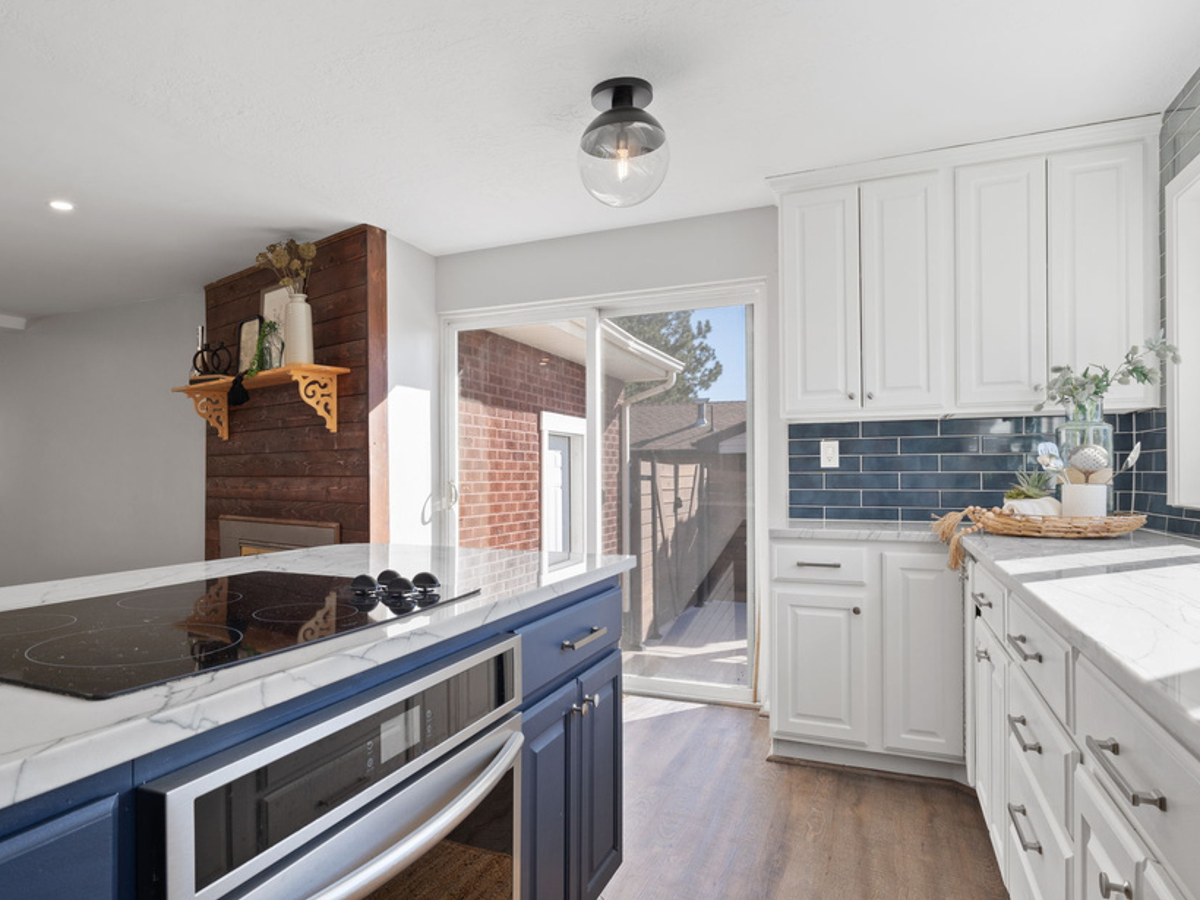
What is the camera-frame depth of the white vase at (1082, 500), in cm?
235.7
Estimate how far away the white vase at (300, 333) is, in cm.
380.9
